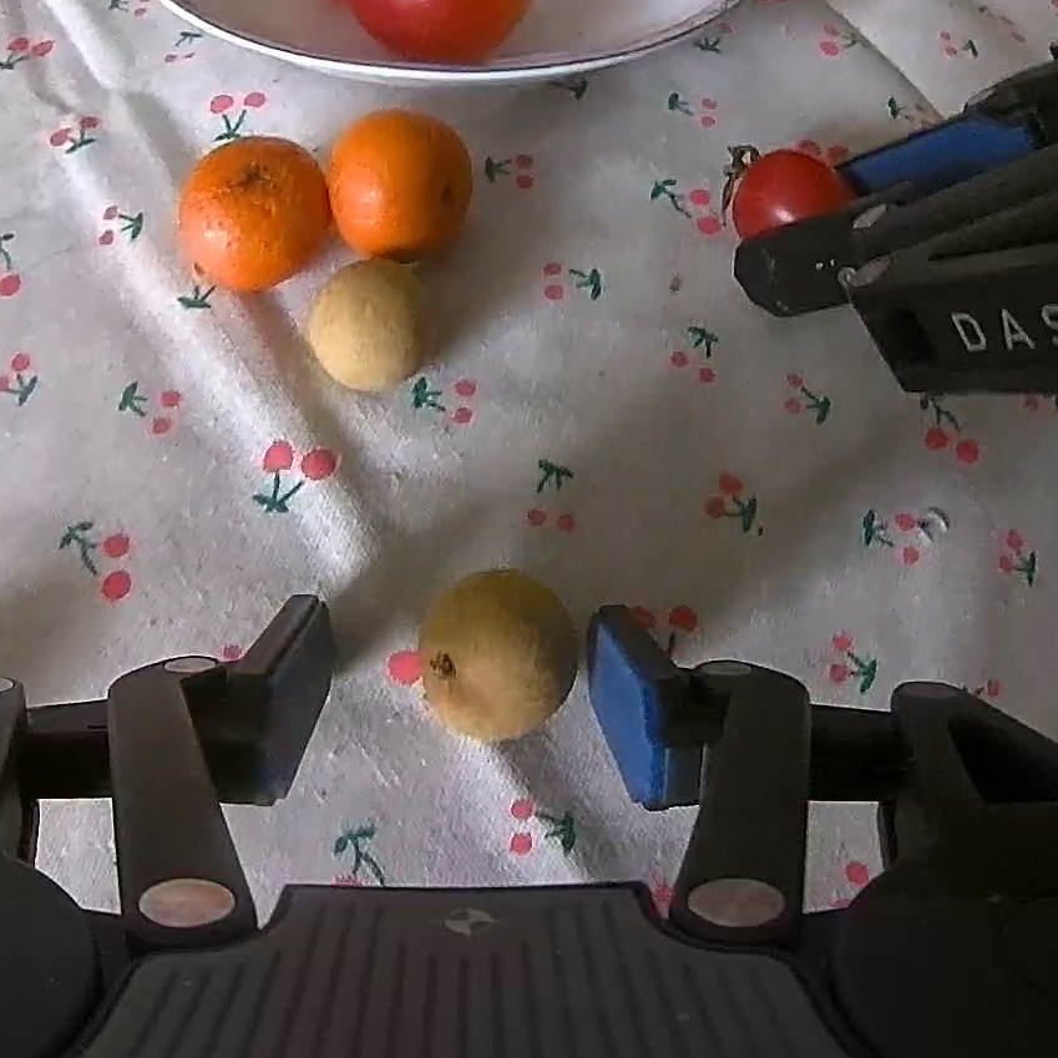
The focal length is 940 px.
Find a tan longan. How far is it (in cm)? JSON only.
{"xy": [496, 653], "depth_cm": 13.8}
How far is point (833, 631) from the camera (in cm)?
16.7
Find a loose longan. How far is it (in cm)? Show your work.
Pixel: (368, 325)
Endpoints: (364, 261), (364, 391)
Size in pixels = 391 - 261 = 130 px
Physical size ~ 2.5 cm
Depth = focal length * physical size / size in pixels = 940 * 2.5 / 130 = 18.1 cm
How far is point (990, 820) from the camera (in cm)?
6.4
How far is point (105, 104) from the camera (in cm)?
21.8
